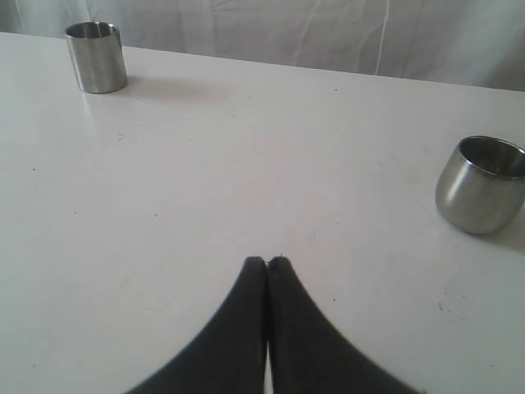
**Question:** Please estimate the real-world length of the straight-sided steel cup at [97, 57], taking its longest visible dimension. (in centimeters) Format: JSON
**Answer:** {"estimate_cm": 11.1}

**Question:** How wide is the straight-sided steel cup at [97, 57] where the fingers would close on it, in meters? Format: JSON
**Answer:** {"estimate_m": 0.068}

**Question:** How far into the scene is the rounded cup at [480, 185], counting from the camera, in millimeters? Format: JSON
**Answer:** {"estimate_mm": 357}

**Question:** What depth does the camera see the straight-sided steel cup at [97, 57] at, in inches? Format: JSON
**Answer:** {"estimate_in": 22.3}

